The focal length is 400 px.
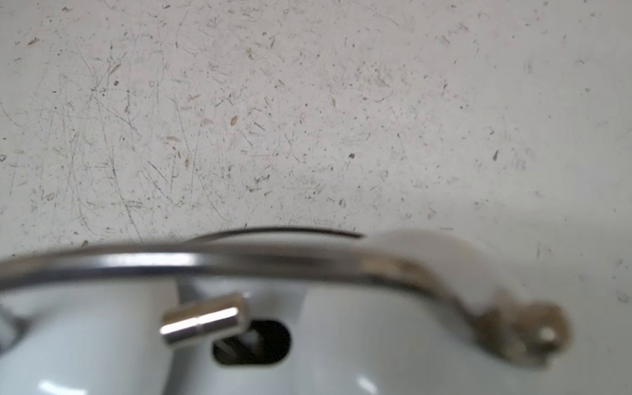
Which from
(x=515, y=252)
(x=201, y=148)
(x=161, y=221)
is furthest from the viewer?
(x=201, y=148)

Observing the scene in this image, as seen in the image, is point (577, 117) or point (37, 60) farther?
point (37, 60)

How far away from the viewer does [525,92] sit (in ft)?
0.720

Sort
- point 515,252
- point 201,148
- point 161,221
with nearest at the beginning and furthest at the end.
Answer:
point 515,252 → point 161,221 → point 201,148

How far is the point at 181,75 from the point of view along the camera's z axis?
250 mm

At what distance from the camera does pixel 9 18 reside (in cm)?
30.0

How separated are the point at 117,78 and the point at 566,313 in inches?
10.66

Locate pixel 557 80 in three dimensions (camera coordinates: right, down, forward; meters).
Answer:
(0.123, -0.055, 0.222)

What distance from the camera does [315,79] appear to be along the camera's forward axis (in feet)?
0.779

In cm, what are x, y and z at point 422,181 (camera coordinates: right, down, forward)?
(5.0, -0.7, 19.9)

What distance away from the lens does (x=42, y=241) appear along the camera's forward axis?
0.200 m

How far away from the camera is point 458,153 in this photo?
205 millimetres

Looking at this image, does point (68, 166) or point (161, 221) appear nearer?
point (161, 221)

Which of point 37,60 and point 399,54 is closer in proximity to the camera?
point 399,54

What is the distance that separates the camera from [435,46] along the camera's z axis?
241 mm

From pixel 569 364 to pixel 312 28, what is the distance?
21.2 centimetres

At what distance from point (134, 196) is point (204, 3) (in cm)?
14.7

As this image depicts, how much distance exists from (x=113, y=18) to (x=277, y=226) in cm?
20.7

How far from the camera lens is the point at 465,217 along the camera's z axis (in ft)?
0.614

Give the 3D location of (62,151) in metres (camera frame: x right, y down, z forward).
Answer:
(-0.153, -0.026, 0.229)

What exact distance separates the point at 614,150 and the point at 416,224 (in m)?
0.097

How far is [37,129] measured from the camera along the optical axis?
240mm

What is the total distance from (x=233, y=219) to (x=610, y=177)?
0.569 feet
